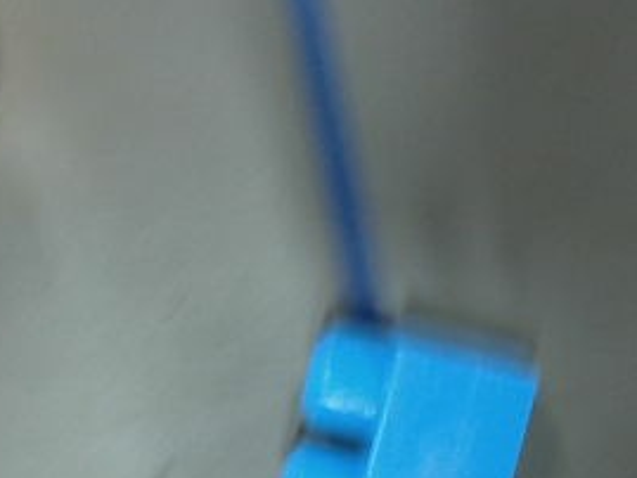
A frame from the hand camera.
Query: Judging from the image, how far is the spot at pixel 254,256 from the spot at pixel 10,311? Measure in inches. A rough figure will do. Reply in plain English.
Result: Between the spot at pixel 254,256 and the spot at pixel 10,311, the distance is 3 in.
Query: What depth would a depth sensor at the camera report for the spot at pixel 313,8? Measure in inches. A rough figure will do. Reply in plain English.
Result: Seen from the camera, the spot at pixel 313,8 lies at a depth of 12 in.
Query: Quick check: how far is the spot at pixel 552,363 from the spot at pixel 58,448? Measure in inches. A rough figure will do. Reply in plain English.
Result: In the real scene, the spot at pixel 552,363 and the spot at pixel 58,448 are separated by 6 in, point to point.
Query: How far would I have to move to get from the spot at pixel 313,8 to the spot at pixel 209,320 in a straight line? Measure in inches. A rough figure will do. Reply in plain English.
Result: distance from the spot at pixel 313,8 to the spot at pixel 209,320 is roughly 4 in
Query: How far away does the spot at pixel 10,311 sit from the point where this was shot? Measure in inches. A rough figure will do. Reply in plain English.
Result: The scene depth at the spot at pixel 10,311 is 12 in.
Query: Estimate depth: the spot at pixel 552,363. Measure in inches. A rough figure will do. Reply in plain English.
Result: Relative to the camera, the spot at pixel 552,363 sits at a depth of 12 in.
